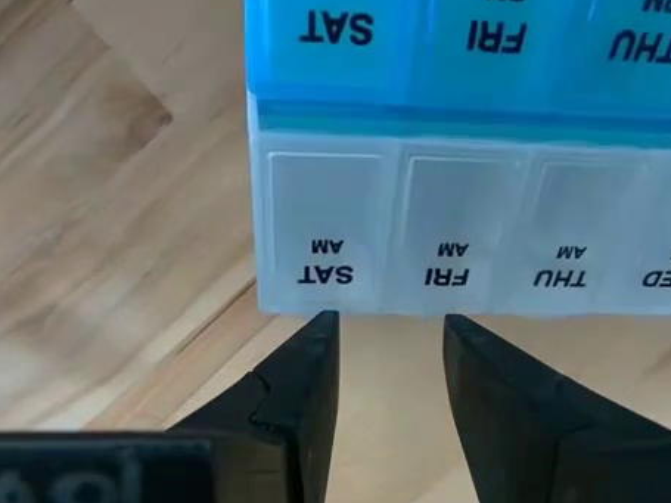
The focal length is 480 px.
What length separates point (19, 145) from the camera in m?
0.123

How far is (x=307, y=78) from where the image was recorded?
83 millimetres

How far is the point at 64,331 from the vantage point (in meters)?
0.134

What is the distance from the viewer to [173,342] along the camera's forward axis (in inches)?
5.38

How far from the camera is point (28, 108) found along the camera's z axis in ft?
0.396

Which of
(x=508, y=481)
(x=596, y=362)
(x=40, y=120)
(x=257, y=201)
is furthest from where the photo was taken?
(x=596, y=362)

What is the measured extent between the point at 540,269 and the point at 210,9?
9.9 centimetres

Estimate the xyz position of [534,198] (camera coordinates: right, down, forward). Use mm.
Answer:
(40, -11, 94)

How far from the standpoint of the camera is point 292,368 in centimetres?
7.7

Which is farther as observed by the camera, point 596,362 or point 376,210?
point 596,362

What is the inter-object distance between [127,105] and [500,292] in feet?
0.334

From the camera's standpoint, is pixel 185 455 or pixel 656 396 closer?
pixel 185 455

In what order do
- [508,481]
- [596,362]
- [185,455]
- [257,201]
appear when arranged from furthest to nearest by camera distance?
[596,362], [257,201], [508,481], [185,455]

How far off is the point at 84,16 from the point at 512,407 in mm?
127

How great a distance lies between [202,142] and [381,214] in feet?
0.186

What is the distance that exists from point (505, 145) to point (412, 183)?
0.061ft

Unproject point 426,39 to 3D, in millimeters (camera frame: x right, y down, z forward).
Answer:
(15, -35, 79)

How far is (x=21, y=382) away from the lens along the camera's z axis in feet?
0.449

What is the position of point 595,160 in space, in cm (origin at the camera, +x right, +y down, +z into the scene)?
(5.0, -1.8, 9.0)

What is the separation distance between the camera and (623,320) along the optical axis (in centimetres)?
14.3

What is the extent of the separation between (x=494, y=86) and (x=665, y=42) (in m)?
0.030

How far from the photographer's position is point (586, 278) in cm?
10.4

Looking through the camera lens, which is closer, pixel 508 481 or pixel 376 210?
pixel 508 481
